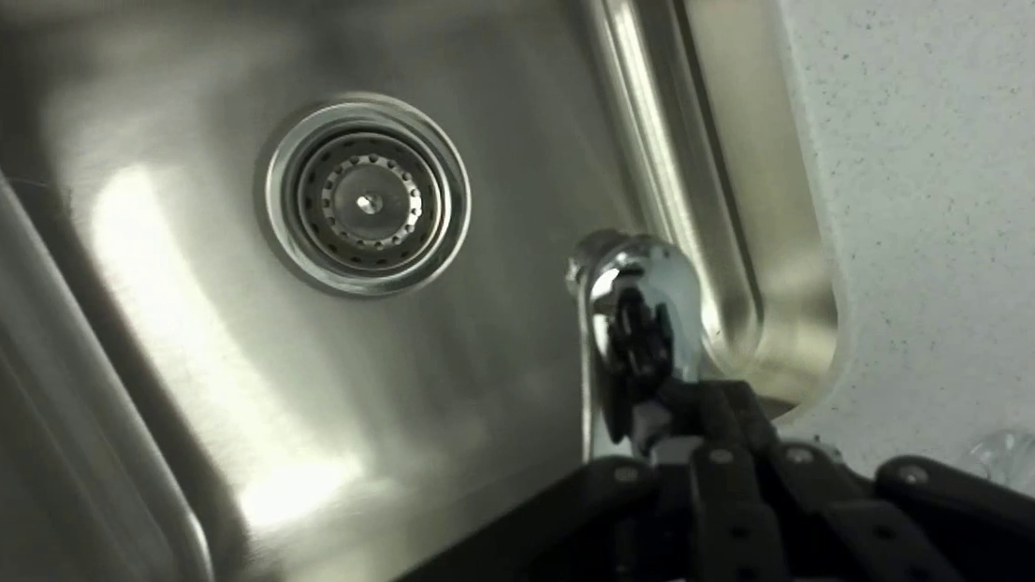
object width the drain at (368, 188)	115 mm
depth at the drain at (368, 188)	407 mm
